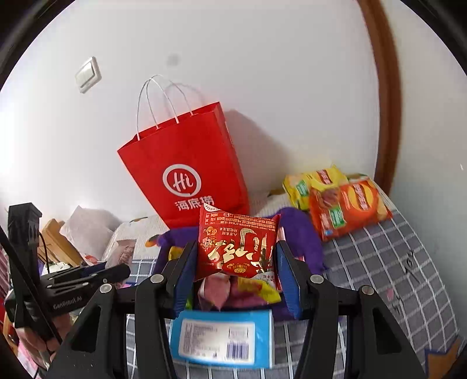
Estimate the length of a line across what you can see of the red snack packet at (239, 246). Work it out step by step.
Actual size: about 4.6 cm
Opposite edges: (198, 241), (272, 251)
Apparent size = sqrt((272 - 198)^2 + (251 - 241)^2) = 75 px
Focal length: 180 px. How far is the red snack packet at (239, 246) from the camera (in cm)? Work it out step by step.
Distance from the camera = focal length * actual size / apparent size = 180 * 4.6 / 75 = 11.0 cm
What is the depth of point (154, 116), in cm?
38.2
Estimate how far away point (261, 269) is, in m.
0.101
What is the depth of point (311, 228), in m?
0.322
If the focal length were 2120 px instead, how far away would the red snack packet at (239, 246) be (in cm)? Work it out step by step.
Distance from the camera = focal length * actual size / apparent size = 2120 * 4.6 / 75 = 130.0 cm
